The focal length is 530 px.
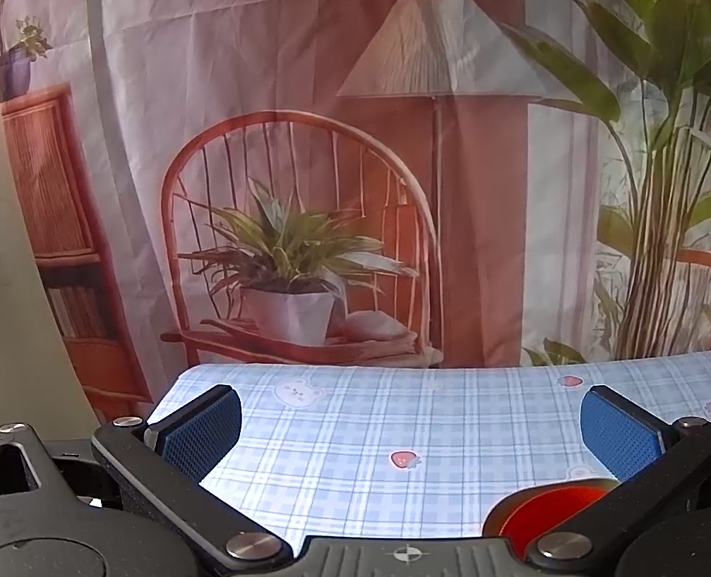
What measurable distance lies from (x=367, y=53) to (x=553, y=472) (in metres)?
0.503

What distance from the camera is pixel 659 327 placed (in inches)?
25.48

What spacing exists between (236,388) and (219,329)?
0.631ft

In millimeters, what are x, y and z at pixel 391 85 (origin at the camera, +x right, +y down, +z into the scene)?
(39, -239, 591)

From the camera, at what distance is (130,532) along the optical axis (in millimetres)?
63

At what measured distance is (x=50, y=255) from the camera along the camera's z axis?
846 mm

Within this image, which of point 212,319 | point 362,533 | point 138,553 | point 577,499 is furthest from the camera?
point 212,319

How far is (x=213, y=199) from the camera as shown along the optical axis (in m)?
0.717

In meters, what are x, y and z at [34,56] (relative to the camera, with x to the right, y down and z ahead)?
(-0.530, -0.361, 0.677)

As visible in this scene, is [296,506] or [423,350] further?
[423,350]

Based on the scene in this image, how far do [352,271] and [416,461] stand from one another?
293 millimetres

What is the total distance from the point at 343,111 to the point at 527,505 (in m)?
0.482

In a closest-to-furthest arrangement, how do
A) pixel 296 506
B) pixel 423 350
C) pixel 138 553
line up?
pixel 138 553 < pixel 296 506 < pixel 423 350

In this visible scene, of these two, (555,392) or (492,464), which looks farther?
(555,392)

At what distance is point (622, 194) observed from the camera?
585 millimetres

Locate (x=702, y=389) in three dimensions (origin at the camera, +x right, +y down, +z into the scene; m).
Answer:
(0.403, 0.124, 0.517)

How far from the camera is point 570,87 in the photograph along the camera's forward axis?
21.39 inches

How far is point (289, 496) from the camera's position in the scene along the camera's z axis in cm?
48.1

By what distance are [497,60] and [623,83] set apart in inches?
6.05

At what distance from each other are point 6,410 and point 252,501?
856 millimetres

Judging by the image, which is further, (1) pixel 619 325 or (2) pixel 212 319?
(2) pixel 212 319

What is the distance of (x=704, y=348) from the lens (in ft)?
2.073

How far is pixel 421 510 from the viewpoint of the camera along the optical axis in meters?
0.449
